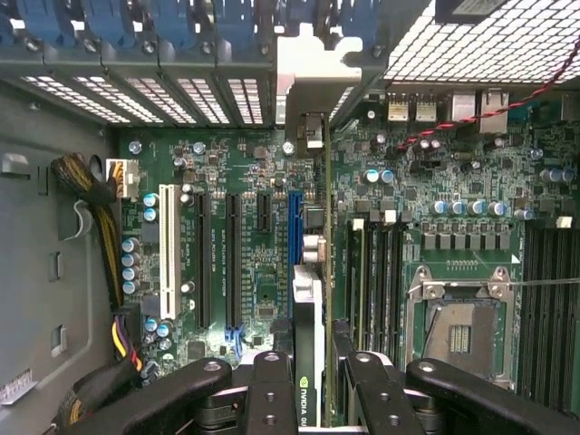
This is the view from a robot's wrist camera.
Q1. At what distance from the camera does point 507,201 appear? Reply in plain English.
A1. Around 244mm.

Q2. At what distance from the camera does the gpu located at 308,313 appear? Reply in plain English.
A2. Around 132mm.

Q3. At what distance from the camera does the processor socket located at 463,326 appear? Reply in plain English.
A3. Around 247mm.

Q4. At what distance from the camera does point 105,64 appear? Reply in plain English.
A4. Around 126mm.

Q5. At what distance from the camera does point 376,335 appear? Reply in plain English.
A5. Around 243mm.

